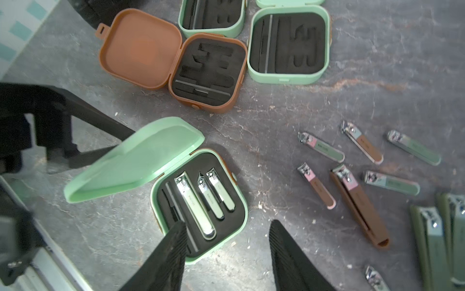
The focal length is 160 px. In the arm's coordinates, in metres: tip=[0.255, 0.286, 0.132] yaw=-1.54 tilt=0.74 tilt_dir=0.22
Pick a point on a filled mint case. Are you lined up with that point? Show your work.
Filled mint case: pixel (245, 216)
Where the gripper would land if it went straight down: (244, 209)
Offset right in the picture ≈ 0.000 m
Offset up in the picture ≈ -0.007 m
Picture right, in the arm's axes = (cos(yaw), sin(yaw)) = (cos(-1.54), sin(-1.54)) = (0.031, -1.000)
Picture up, in the arm's axes = (-sin(yaw), cos(yaw)) = (1.000, 0.031)
Move = offset right × picture right + offset up × picture up = 0.000 × (0.031, -1.000) + (-0.007) × (1.000, 0.031) = (-0.007, 0.000) m
New position = tip + move = (0.255, 0.286) + (-0.007, 0.000) = (0.248, 0.286) m
Distance to move = √((-0.007)² + 0.000²) = 0.007 m
Lined up (within 0.02 m)? 0.007 < 0.02, so yes
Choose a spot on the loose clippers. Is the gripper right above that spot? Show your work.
Loose clippers: pixel (357, 201)
Where the gripper would land if it went straight down: (244, 209)
Offset right in the picture ≈ 0.126 m
Offset up in the picture ≈ 0.012 m
Picture right, in the arm's axes = (cos(yaw), sin(yaw)) = (cos(-1.54), sin(-1.54)) = (0.031, -1.000)
Picture up, in the arm's axes = (-sin(yaw), cos(yaw)) = (1.000, 0.031)
Move = offset right × picture right + offset up × picture up = 0.126 × (0.031, -1.000) + 0.012 × (1.000, 0.031) = (0.016, -0.126) m
New position = tip + move = (0.255, 0.286) + (0.016, -0.126) = (0.271, 0.160) m
Distance to move = √(0.016² + (-0.126)²) = 0.127 m
Lined up (within 0.02 m)? 0.127 ≥ 0.02, so no
